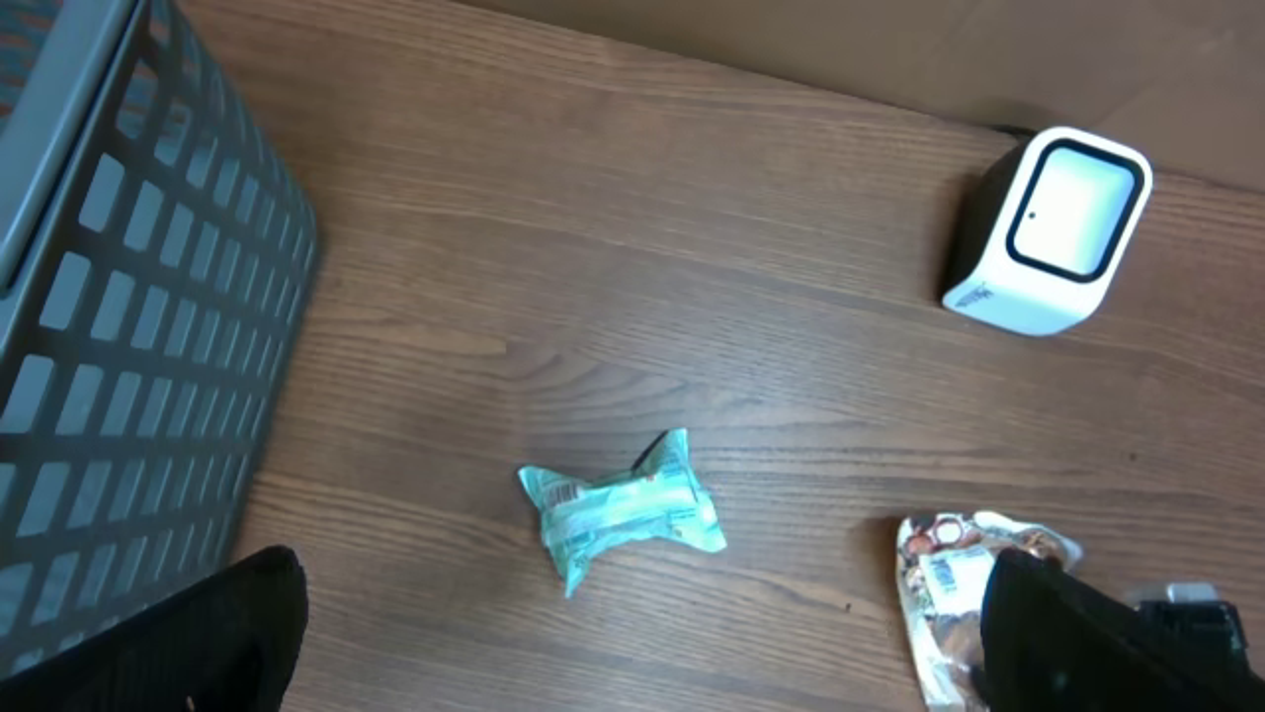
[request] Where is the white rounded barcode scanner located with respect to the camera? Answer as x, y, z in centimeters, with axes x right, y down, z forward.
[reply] (27.7, -9.6, 42.4)
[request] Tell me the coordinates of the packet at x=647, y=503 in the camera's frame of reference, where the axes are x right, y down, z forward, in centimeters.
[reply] (0.7, 9.1, 40.6)
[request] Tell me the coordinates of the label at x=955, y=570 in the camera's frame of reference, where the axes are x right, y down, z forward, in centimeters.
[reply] (20.5, 13.6, 41.0)
